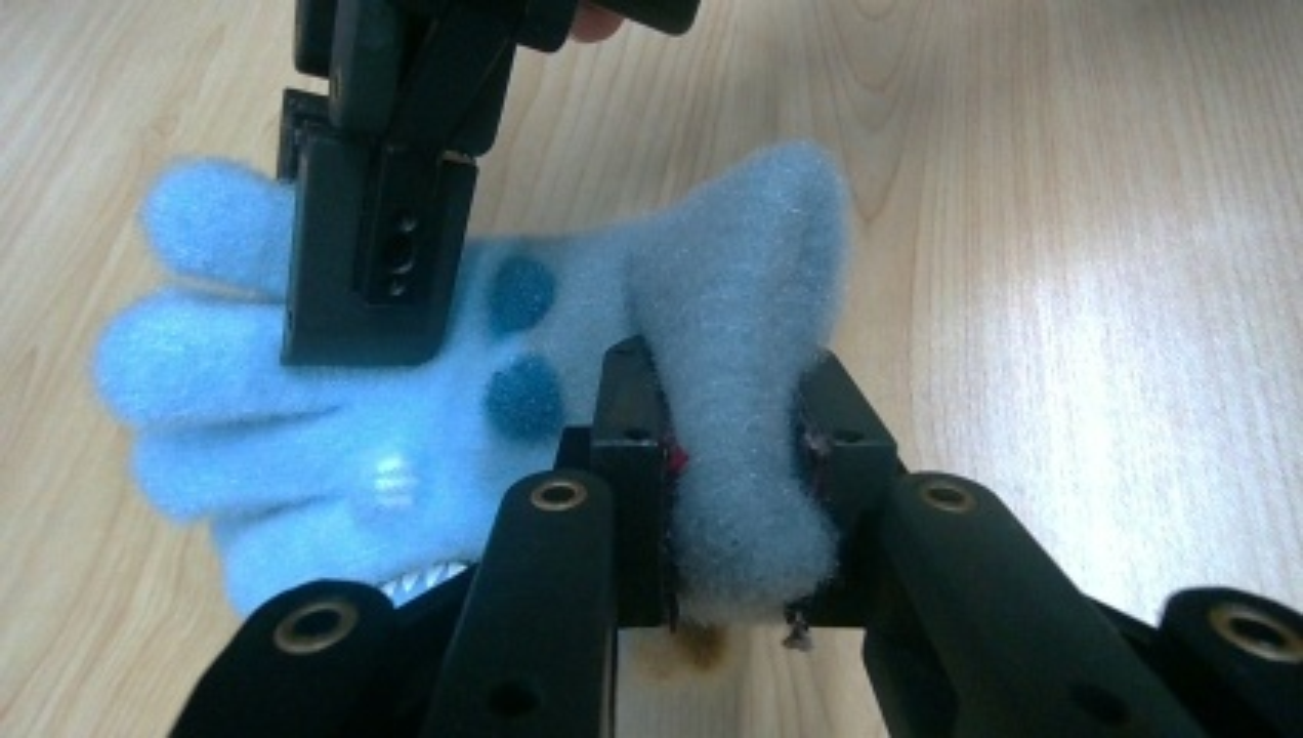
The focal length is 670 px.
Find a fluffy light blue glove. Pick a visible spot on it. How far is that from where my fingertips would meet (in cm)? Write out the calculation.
Where the fingertips would meet: at (711, 407), depth ~ 11.2 cm
Fluffy light blue glove: at (308, 496), depth ~ 12.6 cm
Ahead = object depth - fingertip depth = 12.6 - 11.2 = 1.4 cm
Right of the fingertips ~ -7.5 cm
Down from the fingertips ~ 1.8 cm
Distance = sqrt(ahead**2 + right**2 + down**2) = sqrt(1.4**2 + (-7.5)**2 + 1.8**2) = 7.8 cm
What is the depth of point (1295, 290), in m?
0.139
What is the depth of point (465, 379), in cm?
11.2
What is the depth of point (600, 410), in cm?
8.4
